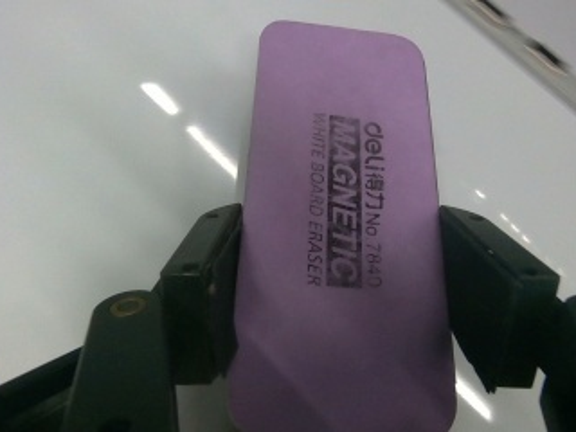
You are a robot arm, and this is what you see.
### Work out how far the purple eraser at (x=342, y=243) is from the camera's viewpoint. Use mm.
It's roughly 82mm from the lens.

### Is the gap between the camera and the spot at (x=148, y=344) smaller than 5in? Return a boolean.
True

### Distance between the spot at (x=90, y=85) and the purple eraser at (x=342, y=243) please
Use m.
I get 0.098m.

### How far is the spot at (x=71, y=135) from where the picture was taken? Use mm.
Somewhere near 119mm.

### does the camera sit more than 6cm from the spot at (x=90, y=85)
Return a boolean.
True

